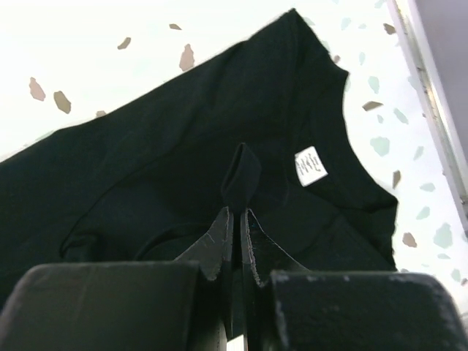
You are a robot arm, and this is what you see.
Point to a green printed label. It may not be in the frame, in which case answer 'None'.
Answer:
None
will need to grip the white label at 308,165, how wide is it
It may not be in the frame, in which case answer 'None'.
Answer:
24 millimeters wide.
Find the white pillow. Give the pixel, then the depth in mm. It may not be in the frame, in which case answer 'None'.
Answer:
None
